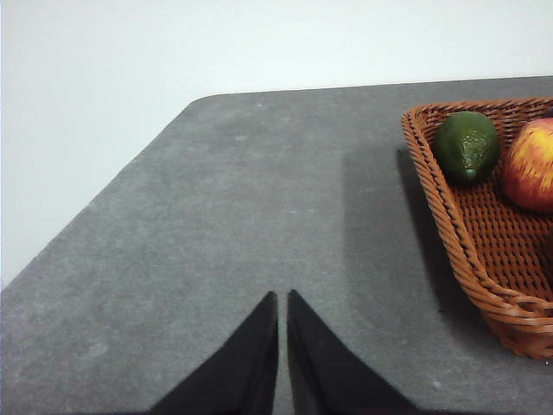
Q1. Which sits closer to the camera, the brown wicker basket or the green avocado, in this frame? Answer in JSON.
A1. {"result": "brown wicker basket"}

